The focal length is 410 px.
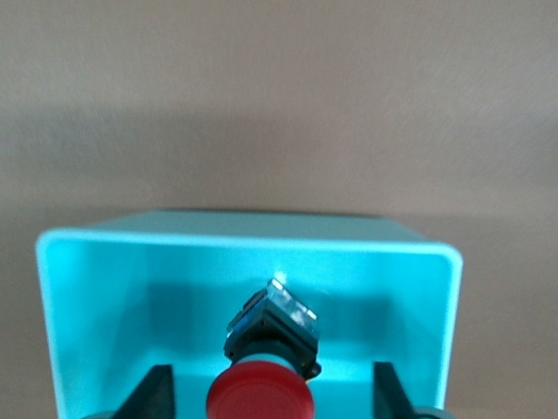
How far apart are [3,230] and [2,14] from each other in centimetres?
10.2

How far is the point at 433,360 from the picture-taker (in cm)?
14.9

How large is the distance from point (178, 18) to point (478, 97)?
0.14 meters

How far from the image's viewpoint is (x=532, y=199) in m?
0.19

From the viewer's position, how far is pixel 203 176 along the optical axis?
0.661 feet

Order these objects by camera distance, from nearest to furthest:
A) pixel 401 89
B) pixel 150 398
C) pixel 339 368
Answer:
pixel 150 398, pixel 401 89, pixel 339 368

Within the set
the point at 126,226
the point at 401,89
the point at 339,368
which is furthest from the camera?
the point at 339,368

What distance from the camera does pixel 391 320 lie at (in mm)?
208

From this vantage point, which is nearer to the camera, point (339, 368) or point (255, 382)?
point (255, 382)

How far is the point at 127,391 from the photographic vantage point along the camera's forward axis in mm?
200

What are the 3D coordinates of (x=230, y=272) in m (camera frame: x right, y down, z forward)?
(-0.024, 0.032, 0.210)

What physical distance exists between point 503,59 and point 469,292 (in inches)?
4.43

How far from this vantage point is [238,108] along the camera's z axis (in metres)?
0.19

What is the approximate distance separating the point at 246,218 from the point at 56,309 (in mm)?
83

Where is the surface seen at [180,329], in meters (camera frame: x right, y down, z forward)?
(-0.052, 0.064, 0.218)

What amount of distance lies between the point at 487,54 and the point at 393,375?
14.5 centimetres

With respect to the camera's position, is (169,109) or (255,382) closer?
(255,382)

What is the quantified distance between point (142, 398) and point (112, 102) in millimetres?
134

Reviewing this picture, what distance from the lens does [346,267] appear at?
0.20 meters

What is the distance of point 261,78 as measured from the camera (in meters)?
0.19

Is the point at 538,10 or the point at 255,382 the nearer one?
the point at 255,382

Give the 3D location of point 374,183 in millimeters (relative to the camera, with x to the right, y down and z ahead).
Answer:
(46, -12, 197)

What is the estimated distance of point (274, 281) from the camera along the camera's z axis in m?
0.21
